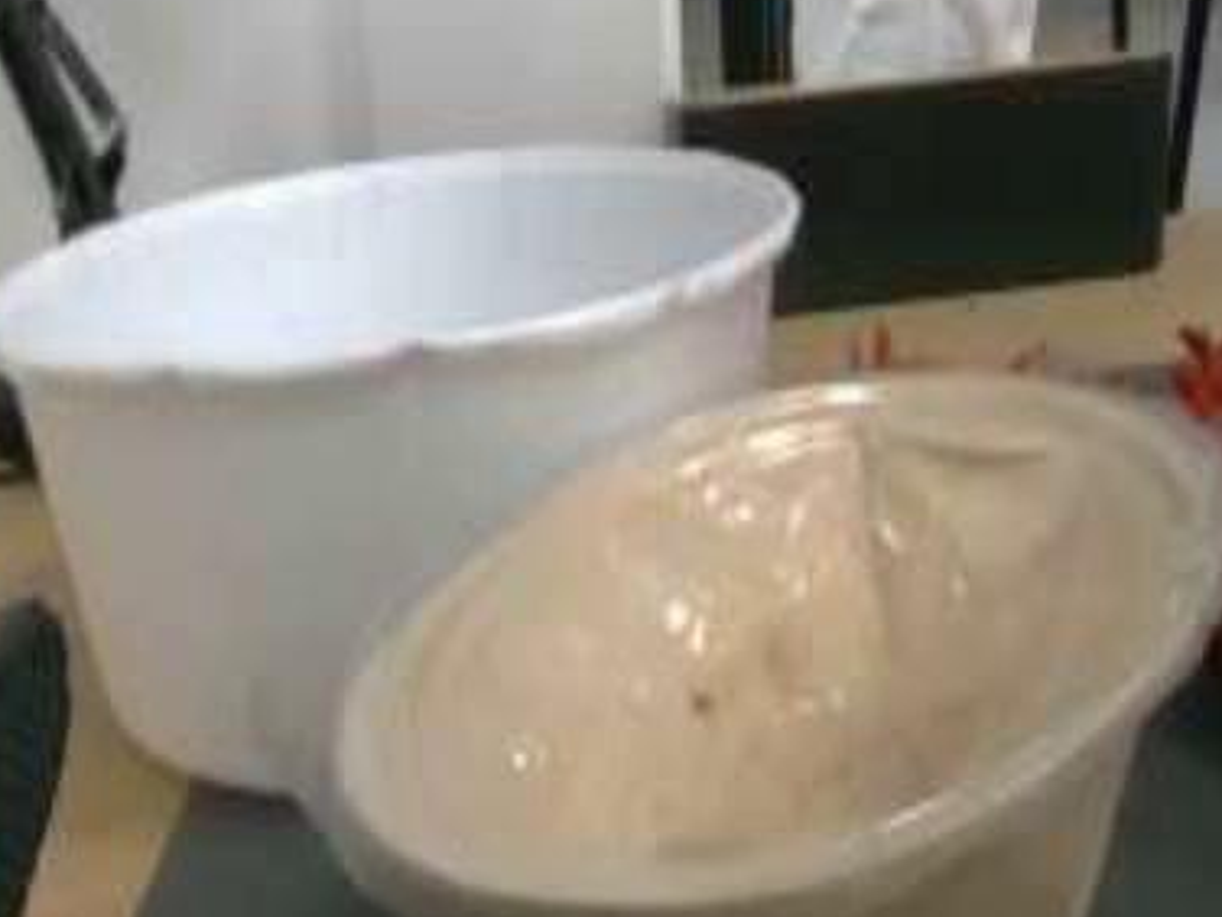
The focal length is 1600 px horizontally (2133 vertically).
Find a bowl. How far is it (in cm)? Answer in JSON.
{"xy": [290, 388], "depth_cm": 33.5}
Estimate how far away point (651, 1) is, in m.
0.77
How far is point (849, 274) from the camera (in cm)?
72.6
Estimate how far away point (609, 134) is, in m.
0.78
